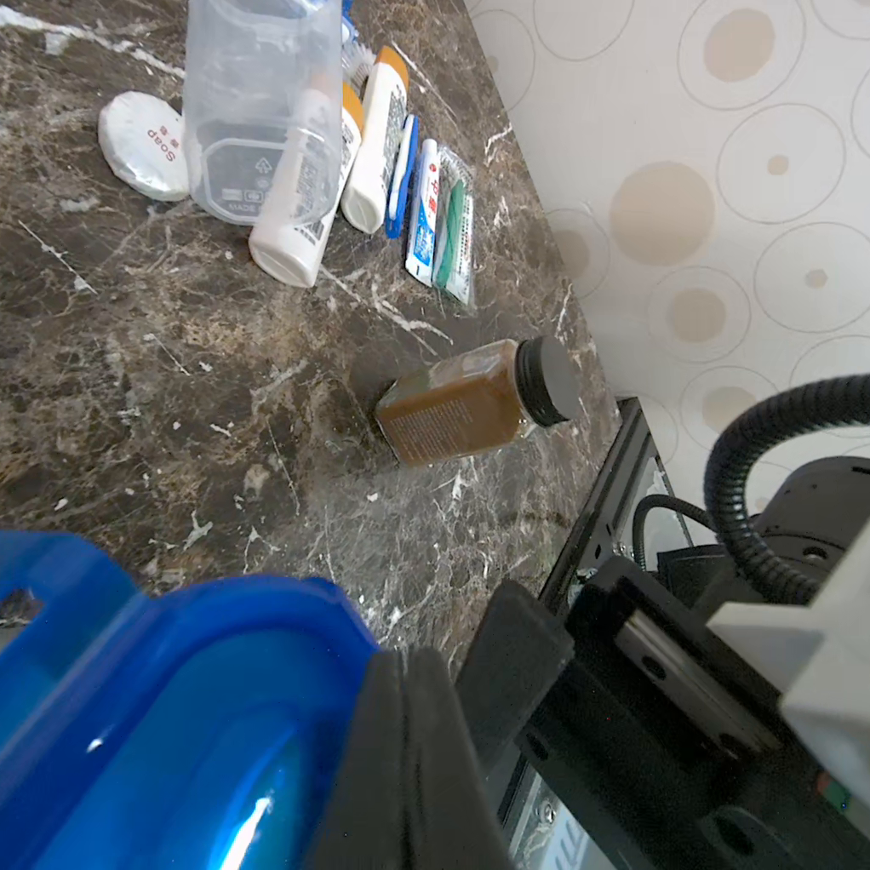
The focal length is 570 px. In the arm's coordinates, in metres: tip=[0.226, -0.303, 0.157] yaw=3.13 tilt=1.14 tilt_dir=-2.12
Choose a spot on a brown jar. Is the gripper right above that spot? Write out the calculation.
Brown jar: pixel (478, 399)
Going straight down, the gripper lands at: (56, 661)
Error right in the image ≈ 0.152 m
Error up in the image ≈ 0.110 m
Image right, in the arm's axes = (cos(yaw), sin(yaw)) = (cos(3.13), sin(3.13)) = (-1.000, 0.012)
Image up, in the arm's axes = (-sin(yaw), cos(yaw)) = (-0.012, -1.000)
Move = error right · image right + error up · image up = 0.152 · (-1.000, 0.012) + 0.110 · (-0.012, -1.000) = (-0.153, -0.108) m
New position = tip + move = (0.226, -0.303) + (-0.153, -0.108) = (0.073, -0.411) m
Distance to move = √((-0.153)² + (-0.108)²) = 0.187 m
Lined up (within 0.02 m)? 0.187 ≥ 0.02, so no
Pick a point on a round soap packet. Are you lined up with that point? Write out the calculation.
Round soap packet: pixel (138, 127)
Going straight down, the gripper lands at: (56, 661)
Error right in the image ≈ -0.016 m (measured in the arm's xy plane; from this camera angle, the point appears right of the landing spot)
Error up in the image ≈ 0.195 m
Image right, in the arm's axes = (cos(yaw), sin(yaw)) = (cos(3.13), sin(3.13)) = (-1.000, 0.012)
Image up, in the arm's axes = (-sin(yaw), cos(yaw)) = (-0.012, -1.000)
Move = error right · image right + error up · image up = -0.016 · (-1.000, 0.012) + 0.195 · (-0.012, -1.000) = (0.014, -0.195) m
New position = tip + move = (0.226, -0.303) + (0.014, -0.195) = (0.240, -0.498) m
Distance to move = √(0.014² + (-0.195)²) = 0.196 m
Lined up (within 0.02 m)? 0.196 ≥ 0.02, so no
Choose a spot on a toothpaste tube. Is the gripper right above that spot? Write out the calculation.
Toothpaste tube: pixel (421, 226)
Going straight down, the gripper lands at: (56, 661)
Error right in the image ≈ 0.177 m
Error up in the image ≈ 0.253 m
Image right, in the arm's axes = (cos(yaw), sin(yaw)) = (cos(3.13), sin(3.13)) = (-1.000, 0.012)
Image up, in the arm's axes = (-sin(yaw), cos(yaw)) = (-0.012, -1.000)
Move = error right · image right + error up · image up = 0.177 · (-1.000, 0.012) + 0.253 · (-0.012, -1.000) = (-0.180, -0.251) m
New position = tip + move = (0.226, -0.303) + (-0.180, -0.251) = (0.046, -0.554) m
Distance to move = √((-0.180)² + (-0.251)²) = 0.309 m
Lined up (within 0.02 m)? 0.309 ≥ 0.02, so no
